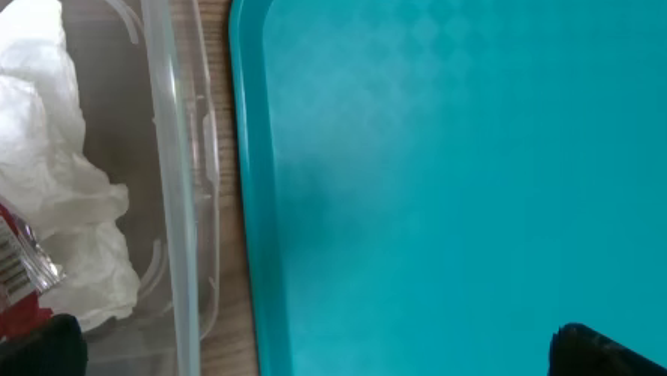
Estimate the distance between the camera and the point at [101, 181]. Report lengths in inches. Tell me briefly.

Around 8.0 inches.

Let me know whether the point at [603, 77] is farther from the camera than 19 inches.

nope

What's the z-distance of the point at [328, 202] from the camera? Report lengths in inches. Tell me briefly.

It's roughly 9.8 inches from the lens.

If you measured from the camera, would the point at [559, 128] or the point at [161, 312] be closer? Tell me briefly.

The point at [161, 312] is nearer.

